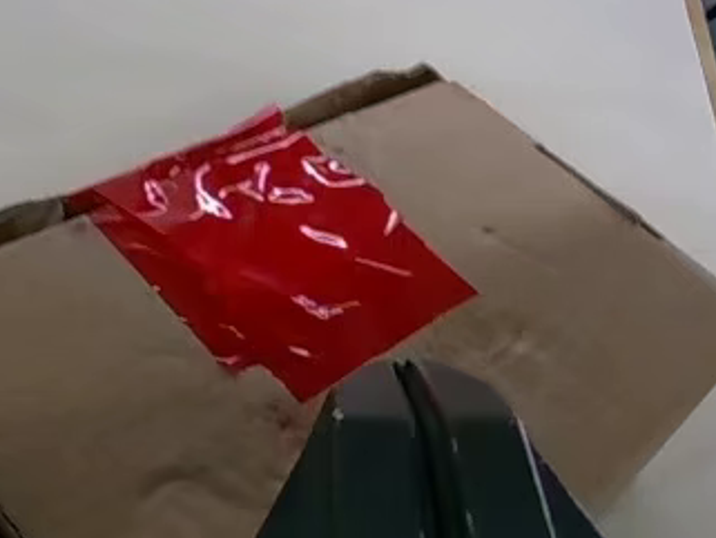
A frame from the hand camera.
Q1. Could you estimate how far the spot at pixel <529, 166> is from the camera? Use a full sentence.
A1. From the viewpoint of this photo, the spot at pixel <529, 166> is 0.170 meters away.

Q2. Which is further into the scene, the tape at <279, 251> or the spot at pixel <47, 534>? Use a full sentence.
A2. Comparing how far the tape at <279, 251> and the spot at pixel <47, 534> are from the camera, the farther is the tape at <279, 251>.

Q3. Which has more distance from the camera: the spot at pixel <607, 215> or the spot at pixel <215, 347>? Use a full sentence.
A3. Of the two, the spot at pixel <215, 347> and the spot at pixel <607, 215>, the farther is the spot at pixel <607, 215>.

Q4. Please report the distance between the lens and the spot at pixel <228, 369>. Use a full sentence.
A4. The depth of the spot at pixel <228, 369> is 0.118 meters.

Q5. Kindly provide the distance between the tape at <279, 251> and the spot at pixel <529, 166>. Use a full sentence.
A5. A string stretched from the tape at <279, 251> to the spot at pixel <529, 166> would measure 0.058 meters.

